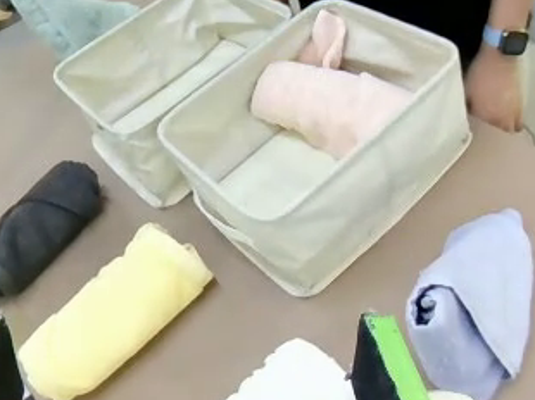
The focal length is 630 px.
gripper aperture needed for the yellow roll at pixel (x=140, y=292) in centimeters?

8.9 cm

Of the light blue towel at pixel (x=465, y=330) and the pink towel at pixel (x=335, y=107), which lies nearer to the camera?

the light blue towel

